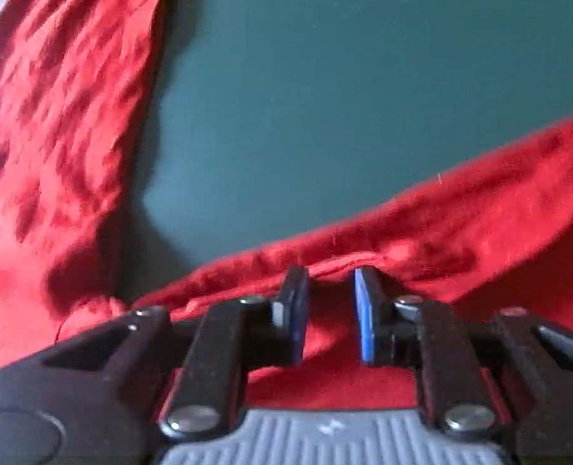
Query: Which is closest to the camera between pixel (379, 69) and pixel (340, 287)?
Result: Pixel (340, 287) is nearer.
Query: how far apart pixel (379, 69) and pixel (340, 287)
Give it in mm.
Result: About 86 millimetres, straight-line.
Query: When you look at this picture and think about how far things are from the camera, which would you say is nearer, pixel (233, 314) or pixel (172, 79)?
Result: Should be pixel (233, 314).
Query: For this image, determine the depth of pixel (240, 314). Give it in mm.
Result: 88 millimetres.
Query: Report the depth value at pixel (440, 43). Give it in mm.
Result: It's roughly 164 millimetres from the lens.
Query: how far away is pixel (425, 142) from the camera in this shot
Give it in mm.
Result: Looks like 157 millimetres.
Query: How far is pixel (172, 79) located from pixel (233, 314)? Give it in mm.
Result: They're about 136 millimetres apart.
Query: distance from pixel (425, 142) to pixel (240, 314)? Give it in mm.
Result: About 101 millimetres apart.
